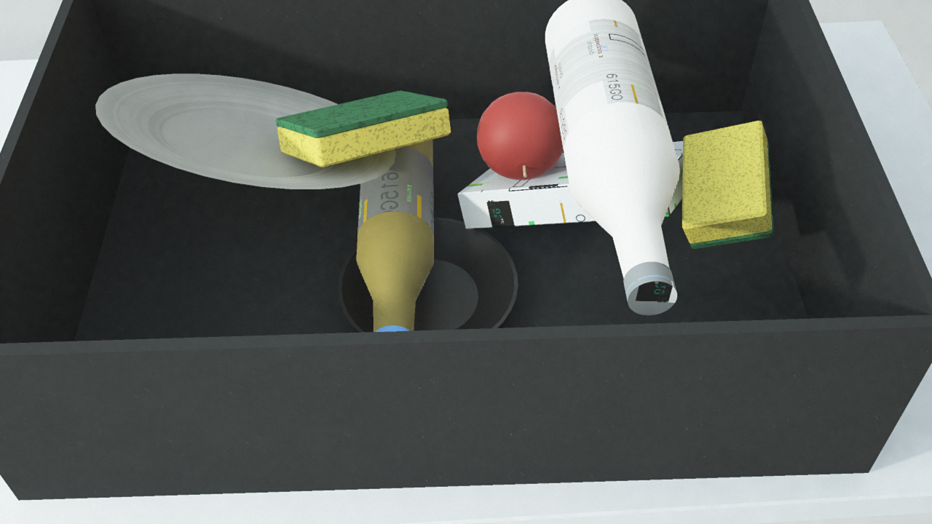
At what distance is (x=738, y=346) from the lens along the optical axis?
59.2cm

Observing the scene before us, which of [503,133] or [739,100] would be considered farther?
[739,100]

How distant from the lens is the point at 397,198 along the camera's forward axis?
77.9cm

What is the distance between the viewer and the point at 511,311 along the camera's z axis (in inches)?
31.81

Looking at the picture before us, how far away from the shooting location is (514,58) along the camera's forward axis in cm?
91.2

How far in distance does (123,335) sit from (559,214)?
35.8cm

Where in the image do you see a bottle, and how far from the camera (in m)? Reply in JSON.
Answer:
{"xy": [615, 140], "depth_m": 0.665}

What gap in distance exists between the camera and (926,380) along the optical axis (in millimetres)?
762

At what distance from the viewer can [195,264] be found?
84.5cm

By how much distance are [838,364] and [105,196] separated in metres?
0.614

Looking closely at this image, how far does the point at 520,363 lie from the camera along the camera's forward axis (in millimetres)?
599

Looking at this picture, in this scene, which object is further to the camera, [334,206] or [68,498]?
[334,206]

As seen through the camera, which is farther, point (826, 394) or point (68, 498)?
point (68, 498)

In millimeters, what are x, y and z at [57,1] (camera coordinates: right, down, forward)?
(-908, -580, 2229)

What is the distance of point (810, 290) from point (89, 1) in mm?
641

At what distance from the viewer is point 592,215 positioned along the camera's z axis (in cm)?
68.0

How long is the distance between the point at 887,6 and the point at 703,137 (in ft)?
5.418

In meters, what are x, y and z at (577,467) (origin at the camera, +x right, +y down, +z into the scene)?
(0.077, 0.142, 0.693)
